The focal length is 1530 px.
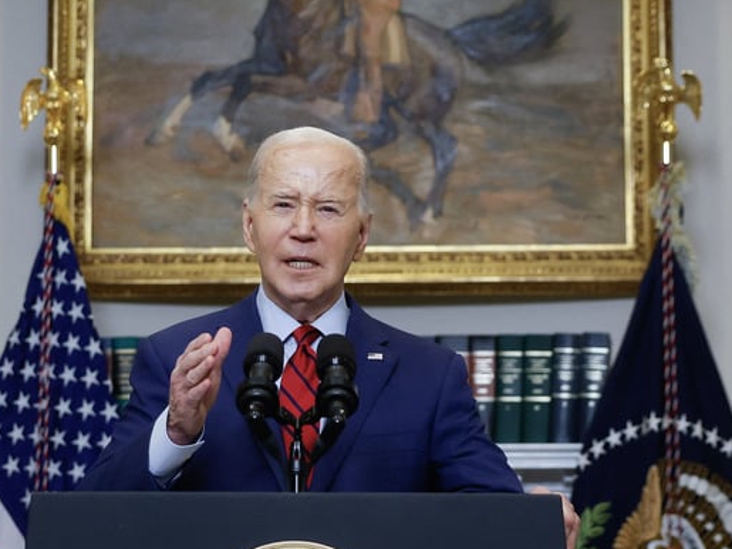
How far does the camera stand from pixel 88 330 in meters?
5.12

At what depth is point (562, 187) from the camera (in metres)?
5.36

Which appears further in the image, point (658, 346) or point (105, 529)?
point (658, 346)

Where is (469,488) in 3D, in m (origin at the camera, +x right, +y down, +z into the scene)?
(0.19, 0.39, 2.77)

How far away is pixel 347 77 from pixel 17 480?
179 cm

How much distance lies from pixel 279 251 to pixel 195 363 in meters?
0.70

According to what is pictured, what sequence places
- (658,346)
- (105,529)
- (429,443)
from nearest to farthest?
(105,529), (429,443), (658,346)

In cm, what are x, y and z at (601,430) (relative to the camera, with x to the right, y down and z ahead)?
(77, 51, 502)

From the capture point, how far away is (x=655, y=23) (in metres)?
5.33

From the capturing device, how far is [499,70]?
17.8 ft

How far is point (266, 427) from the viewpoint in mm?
2371

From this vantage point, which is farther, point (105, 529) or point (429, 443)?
point (429, 443)

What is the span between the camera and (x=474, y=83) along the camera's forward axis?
17.7ft

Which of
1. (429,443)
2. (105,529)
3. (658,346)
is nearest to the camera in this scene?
(105,529)

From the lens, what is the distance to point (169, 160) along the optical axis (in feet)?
17.8

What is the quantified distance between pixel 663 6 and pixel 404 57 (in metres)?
0.92

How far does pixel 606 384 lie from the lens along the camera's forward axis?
5068 millimetres

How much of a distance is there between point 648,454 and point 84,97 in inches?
90.3

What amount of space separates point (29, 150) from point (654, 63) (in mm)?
2229

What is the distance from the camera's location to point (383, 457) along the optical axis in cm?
276

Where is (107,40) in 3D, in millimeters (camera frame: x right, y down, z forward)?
(-926, -837, 5446)

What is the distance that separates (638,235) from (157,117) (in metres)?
1.75

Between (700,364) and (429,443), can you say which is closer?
(429,443)
